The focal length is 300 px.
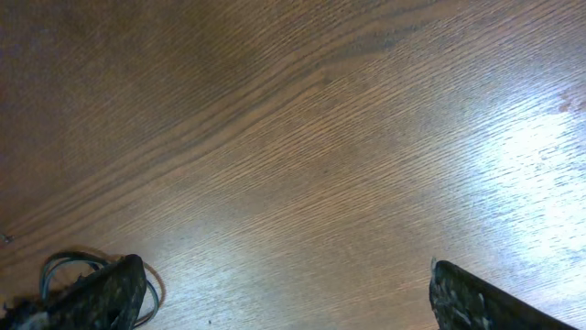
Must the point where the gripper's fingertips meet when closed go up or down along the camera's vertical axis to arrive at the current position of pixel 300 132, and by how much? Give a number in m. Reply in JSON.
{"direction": "up", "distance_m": 0.057}

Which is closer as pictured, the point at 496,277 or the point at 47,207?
the point at 496,277

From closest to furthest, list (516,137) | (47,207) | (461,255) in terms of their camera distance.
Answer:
(516,137), (461,255), (47,207)

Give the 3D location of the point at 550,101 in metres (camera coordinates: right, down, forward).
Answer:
(0.155, -0.038, 0.175)

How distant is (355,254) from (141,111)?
197mm

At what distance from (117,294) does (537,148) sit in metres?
0.236

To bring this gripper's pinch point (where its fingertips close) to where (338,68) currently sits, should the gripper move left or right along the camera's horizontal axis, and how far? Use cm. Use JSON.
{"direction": "right", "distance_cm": 3.0}

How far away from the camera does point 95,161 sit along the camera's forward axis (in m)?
0.238

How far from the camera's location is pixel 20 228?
11.07 inches

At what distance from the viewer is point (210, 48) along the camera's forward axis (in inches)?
7.50

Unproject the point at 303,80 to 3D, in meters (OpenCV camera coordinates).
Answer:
(0.008, -0.054, 0.190)

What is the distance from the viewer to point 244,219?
0.789 feet

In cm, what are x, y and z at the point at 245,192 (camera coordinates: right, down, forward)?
(-3.4, 2.2, 23.0)

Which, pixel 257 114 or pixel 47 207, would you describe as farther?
pixel 47 207

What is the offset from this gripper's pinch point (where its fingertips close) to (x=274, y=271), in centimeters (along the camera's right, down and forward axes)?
(-1.4, 5.8, 16.4)

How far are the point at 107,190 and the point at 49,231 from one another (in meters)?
0.089

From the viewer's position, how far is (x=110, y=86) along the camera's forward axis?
0.691ft

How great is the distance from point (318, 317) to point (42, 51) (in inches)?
12.04

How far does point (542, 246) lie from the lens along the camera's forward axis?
0.214 meters

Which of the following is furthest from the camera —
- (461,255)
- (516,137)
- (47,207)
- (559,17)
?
(47,207)

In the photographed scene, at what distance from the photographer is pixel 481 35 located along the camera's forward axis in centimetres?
16.7

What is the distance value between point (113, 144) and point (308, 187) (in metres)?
0.154

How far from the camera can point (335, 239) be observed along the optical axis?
0.237 m

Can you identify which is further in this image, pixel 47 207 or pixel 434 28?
pixel 47 207

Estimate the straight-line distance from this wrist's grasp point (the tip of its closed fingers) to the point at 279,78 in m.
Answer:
0.133

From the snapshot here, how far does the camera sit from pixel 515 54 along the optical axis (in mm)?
168

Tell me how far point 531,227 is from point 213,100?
24.2 centimetres
